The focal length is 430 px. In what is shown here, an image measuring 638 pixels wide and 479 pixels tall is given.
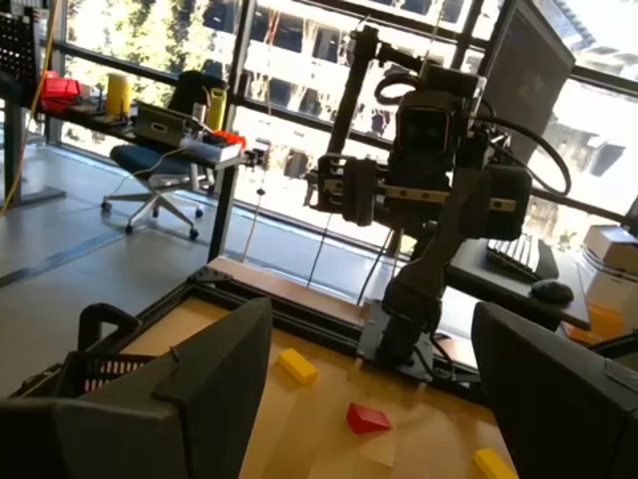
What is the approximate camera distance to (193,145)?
2028mm

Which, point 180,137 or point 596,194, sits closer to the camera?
point 180,137

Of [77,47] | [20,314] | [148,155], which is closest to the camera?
[20,314]

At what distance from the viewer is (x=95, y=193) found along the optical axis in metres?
3.38

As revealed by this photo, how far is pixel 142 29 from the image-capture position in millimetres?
3447

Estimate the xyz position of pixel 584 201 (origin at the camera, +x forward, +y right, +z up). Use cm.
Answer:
(330.3, 208.3, 29.7)

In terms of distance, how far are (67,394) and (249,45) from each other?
3338 millimetres

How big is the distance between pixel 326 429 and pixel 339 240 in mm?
2986

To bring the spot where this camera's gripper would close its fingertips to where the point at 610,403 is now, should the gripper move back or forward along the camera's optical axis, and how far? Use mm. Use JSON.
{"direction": "back", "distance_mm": 52}

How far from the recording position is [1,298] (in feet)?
6.56

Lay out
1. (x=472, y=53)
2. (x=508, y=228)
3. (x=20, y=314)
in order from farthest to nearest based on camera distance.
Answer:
(x=472, y=53), (x=20, y=314), (x=508, y=228)

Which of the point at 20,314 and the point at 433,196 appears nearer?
the point at 433,196

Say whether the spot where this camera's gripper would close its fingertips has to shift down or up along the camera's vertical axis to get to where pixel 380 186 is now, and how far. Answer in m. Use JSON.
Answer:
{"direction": "up", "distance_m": 0.069}

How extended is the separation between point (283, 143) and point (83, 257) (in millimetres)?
1684

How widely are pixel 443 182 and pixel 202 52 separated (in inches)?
136.76

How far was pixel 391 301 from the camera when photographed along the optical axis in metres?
0.68

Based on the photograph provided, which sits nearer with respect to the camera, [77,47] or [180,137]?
[180,137]

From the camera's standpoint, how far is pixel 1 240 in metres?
2.46

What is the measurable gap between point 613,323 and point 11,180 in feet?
13.77

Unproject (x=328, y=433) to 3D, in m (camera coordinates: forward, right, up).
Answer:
(0.554, 0.013, -0.252)

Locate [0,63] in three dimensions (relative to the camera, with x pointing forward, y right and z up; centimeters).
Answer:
(207.6, -152.0, 84.1)

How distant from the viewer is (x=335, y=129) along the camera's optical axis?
1196 millimetres

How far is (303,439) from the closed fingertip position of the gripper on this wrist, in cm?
48.6

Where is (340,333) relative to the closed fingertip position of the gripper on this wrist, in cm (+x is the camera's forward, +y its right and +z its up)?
(64.3, 2.6, -14.4)

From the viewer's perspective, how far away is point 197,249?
298.6cm

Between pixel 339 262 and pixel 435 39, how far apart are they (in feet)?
5.70

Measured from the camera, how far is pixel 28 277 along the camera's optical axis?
2198 millimetres
